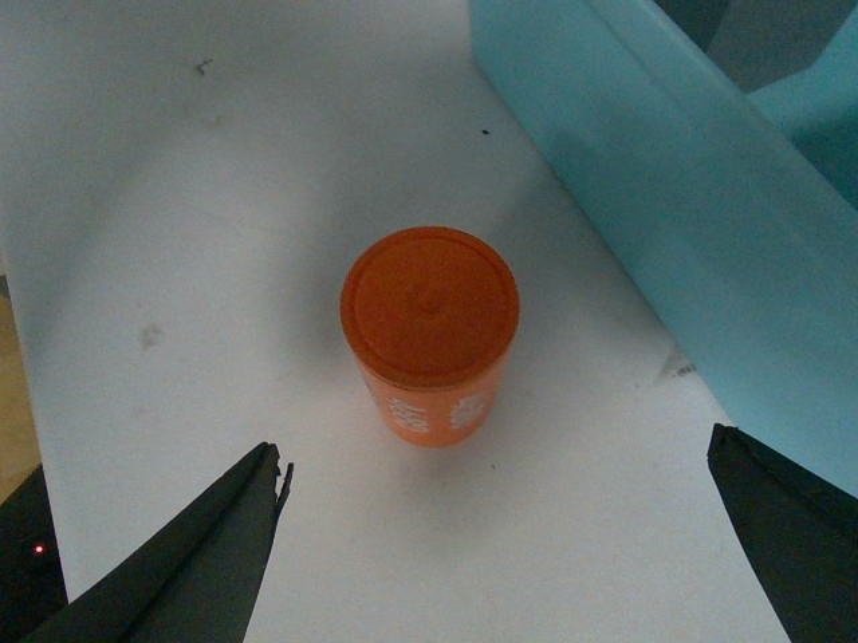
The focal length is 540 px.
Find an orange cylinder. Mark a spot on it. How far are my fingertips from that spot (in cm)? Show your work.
Where the fingertips would meet: pixel (471, 447), depth ≈ 10.0 cm
Orange cylinder: pixel (431, 295), depth ≈ 13.7 cm
Forward = object depth - fingertip depth = 13.7 - 10.0 = 3.7 cm
Right of the fingertips ≈ -0.8 cm
Down from the fingertips ≈ -3.1 cm
Total distance = √(forward² + right² + down²) = √(3.7² + (-0.8)² + (-3.1)²) = 4.9 cm
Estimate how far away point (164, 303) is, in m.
0.224
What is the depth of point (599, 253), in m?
0.231
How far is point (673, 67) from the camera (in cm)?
14.1
